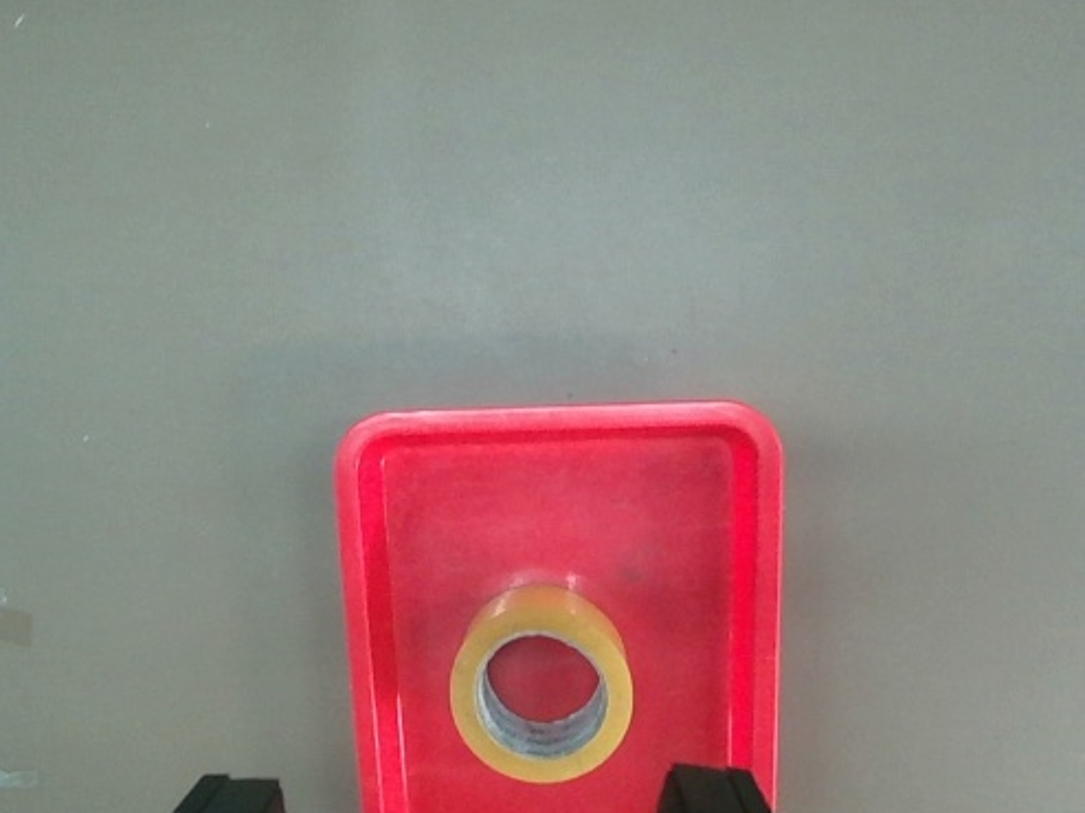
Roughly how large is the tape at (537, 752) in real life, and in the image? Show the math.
True size ≈ 12.1 cm
Edge pixels: (541, 585), (541, 783)
Apparent size = 783 - 585 = 198 px
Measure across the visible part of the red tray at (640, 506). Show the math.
True size ≈ 26.4 cm
Edge pixels: (352, 667), (775, 653)
Apparent size = sqrt((775 - 352)^2 + (667 - 653)^2) = 423 px
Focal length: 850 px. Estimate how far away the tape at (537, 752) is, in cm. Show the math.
Distance from the camera = focal length * true size / apparent size = 850 * 12.1 / 198 = 51.9 cm
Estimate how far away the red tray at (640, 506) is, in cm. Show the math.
Distance from the camera = focal length * true size / apparent size = 850 * 26.4 / 423 = 53.0 cm
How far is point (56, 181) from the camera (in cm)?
51.6
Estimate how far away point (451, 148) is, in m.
0.502
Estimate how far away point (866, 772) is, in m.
0.563
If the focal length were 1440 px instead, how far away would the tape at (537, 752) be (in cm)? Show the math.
Distance from the camera = focal length * true size / apparent size = 1440 * 12.1 / 198 = 88.0 cm
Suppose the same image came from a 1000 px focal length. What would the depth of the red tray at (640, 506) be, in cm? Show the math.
Distance from the camera = focal length * true size / apparent size = 1000 * 26.4 / 423 = 62.4 cm
